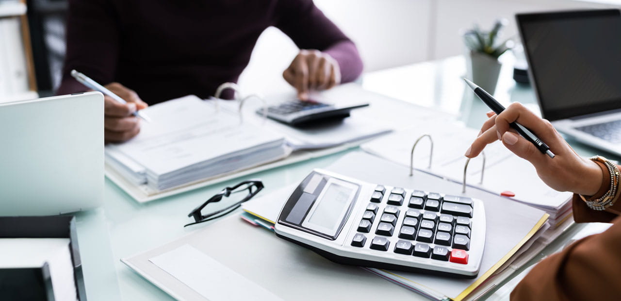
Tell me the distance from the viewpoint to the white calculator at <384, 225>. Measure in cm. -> 74.1 centimetres
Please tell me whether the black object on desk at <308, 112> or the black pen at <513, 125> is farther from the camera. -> The black object on desk
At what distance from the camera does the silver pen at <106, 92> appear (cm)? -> 98.8 centimetres
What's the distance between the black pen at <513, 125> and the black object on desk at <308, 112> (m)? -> 0.375 metres
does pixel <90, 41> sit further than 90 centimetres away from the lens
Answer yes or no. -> Yes
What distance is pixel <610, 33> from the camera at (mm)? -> 1154 millimetres
